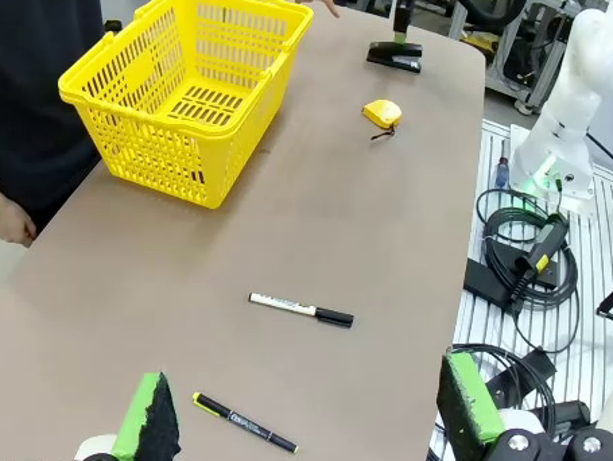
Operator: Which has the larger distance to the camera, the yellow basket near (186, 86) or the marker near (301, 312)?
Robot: The yellow basket, I'd say.
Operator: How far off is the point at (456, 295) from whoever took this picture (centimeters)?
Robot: Roughly 66.7 cm from the viewpoint.
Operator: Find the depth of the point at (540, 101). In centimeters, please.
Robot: Estimated at 242.8 cm.
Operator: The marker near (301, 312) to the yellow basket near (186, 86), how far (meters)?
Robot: 0.490 m or so.
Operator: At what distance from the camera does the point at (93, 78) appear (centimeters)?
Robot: Depth: 61.8 cm.
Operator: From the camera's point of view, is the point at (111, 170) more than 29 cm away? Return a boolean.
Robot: True
